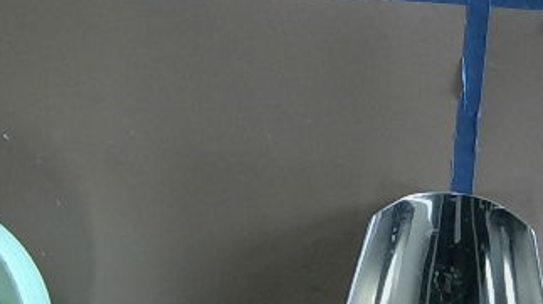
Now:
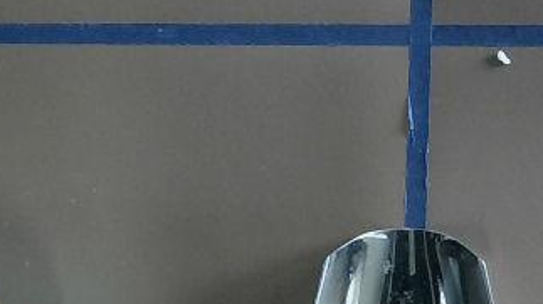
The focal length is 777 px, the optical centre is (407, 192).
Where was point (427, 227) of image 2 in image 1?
[475, 193]
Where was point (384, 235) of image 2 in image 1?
[430, 198]
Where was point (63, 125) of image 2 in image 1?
[103, 63]
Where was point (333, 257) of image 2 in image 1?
[378, 217]
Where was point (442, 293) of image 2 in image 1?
[488, 261]
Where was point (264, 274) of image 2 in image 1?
[303, 230]
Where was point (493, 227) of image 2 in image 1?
[541, 197]
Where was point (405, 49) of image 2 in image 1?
[463, 8]
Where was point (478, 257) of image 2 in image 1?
[528, 228]
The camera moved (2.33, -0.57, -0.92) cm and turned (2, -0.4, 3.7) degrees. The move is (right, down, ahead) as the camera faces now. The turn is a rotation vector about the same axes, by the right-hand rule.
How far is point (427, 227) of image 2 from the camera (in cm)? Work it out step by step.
In image 1: (475, 193)
Lens distortion: small
Without the rotation = (475, 193) rotated by (-2, 0.4, -3.7) degrees = (481, 216)
Shift in x = 481 − 427 = 54 px
Pixels from centre = 481 − 407 = 74 px
Depth = (focal length × move right − pixels from centre × move ahead) ÷ shift = (777 × 2.33 − 74 × (-0.92)) ÷ 54 = (1810.41 − (-68.08)) ÷ 54 = 1878.49 ÷ 54 = 34.8 cm
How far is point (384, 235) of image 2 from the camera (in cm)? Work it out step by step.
In image 1: (430, 198)
Lens distortion: small
Without the rotation = (430, 198) rotated by (-2, 0.4, -3.7) degrees = (437, 223)
Shift in x = 437 − 384 = 53 px
Pixels from centre = 437 − 407 = 30 px
Depth = (focal length × move right − pixels from centre × move ahead) ÷ shift = (777 × 2.33 − 30 × (-0.92)) ÷ 53 = (1810.41 − (-27.6)) ÷ 53 = 1838.01 ÷ 53 = 34.7 cm
